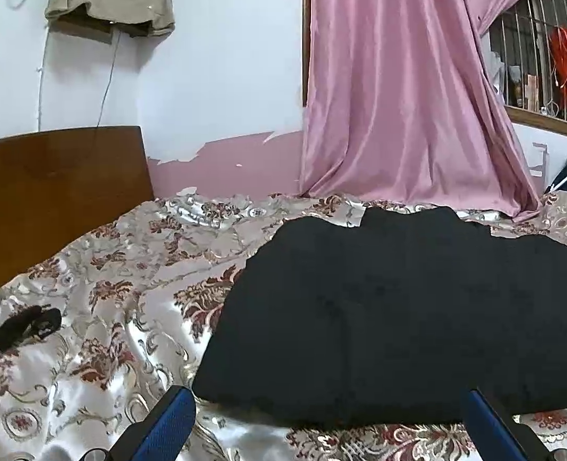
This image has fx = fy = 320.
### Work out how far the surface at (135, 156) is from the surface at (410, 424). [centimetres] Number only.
170.1

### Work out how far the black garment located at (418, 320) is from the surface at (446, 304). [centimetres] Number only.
3.5

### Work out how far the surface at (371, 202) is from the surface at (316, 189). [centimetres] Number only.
33.8

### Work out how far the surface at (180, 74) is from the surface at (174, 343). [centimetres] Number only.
161.0

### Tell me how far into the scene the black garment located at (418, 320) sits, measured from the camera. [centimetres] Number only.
26.6

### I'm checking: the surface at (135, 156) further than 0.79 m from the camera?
yes

